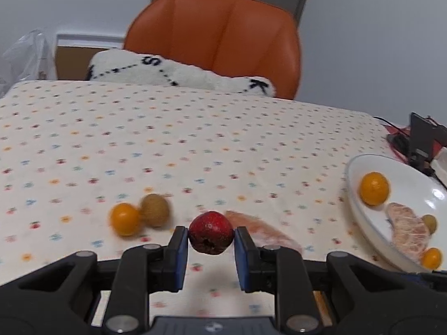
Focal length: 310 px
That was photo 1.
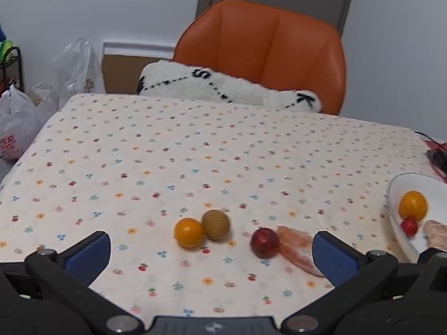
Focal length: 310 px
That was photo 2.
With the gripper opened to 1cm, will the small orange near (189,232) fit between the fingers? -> no
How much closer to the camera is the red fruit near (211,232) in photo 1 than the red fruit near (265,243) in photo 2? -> 10.1cm
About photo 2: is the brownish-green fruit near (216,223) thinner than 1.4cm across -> no
